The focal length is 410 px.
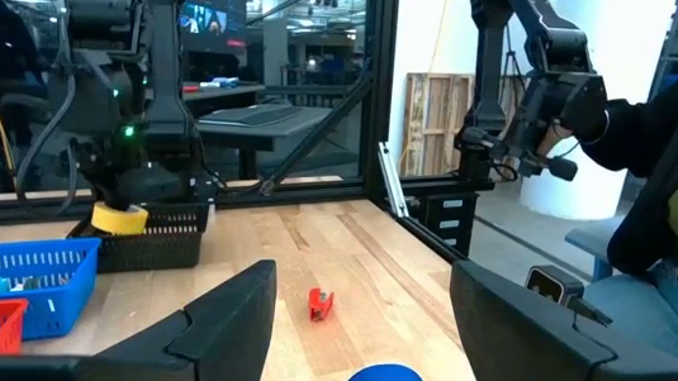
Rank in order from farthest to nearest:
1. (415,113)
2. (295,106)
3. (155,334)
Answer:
(415,113) → (295,106) → (155,334)

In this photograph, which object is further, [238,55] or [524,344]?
[238,55]

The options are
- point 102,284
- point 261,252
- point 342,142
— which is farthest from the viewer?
point 342,142

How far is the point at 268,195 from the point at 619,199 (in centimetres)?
343.7

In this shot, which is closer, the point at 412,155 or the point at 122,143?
the point at 122,143

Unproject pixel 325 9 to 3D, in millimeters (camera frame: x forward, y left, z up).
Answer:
(3571, 123, 1554)

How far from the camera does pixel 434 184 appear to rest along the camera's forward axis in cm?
86.3

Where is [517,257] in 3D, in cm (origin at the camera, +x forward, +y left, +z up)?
(259.0, -112.0, -42.3)

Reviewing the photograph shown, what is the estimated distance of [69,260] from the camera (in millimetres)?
441

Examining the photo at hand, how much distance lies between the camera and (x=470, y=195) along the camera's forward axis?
878 mm

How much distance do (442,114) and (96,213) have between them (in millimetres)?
3449

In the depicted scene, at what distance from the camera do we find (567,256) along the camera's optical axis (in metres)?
2.618

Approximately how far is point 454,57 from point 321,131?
317.0 cm

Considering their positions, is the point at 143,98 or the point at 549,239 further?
the point at 549,239

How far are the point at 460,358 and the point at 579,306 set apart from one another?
128 millimetres

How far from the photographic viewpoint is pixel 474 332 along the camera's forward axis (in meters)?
0.091

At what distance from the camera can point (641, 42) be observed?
8.957 feet

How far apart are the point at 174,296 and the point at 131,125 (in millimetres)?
195

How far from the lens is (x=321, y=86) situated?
12.096 feet

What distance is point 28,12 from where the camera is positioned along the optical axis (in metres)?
2.584

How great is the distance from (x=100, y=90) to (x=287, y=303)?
0.288 m

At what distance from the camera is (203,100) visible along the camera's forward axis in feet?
4.224

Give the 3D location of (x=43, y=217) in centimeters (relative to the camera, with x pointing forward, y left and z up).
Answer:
(63.7, 47.6, -4.3)
